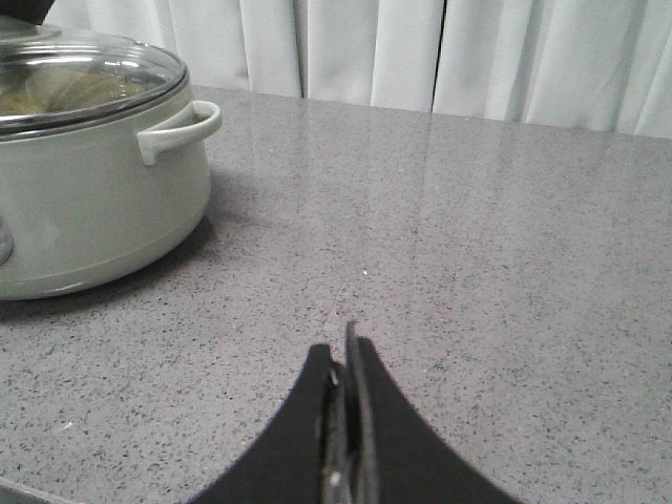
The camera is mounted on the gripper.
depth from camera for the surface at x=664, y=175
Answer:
approx. 584 millimetres
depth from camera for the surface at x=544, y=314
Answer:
approx. 386 millimetres
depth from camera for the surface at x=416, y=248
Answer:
approx. 455 millimetres
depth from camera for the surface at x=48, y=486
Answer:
approx. 268 millimetres
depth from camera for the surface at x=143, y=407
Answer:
approx. 310 millimetres
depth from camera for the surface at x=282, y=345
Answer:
approx. 354 millimetres
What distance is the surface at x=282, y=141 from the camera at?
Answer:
approx. 649 millimetres
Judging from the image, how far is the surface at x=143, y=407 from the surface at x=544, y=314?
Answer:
approx. 284 millimetres
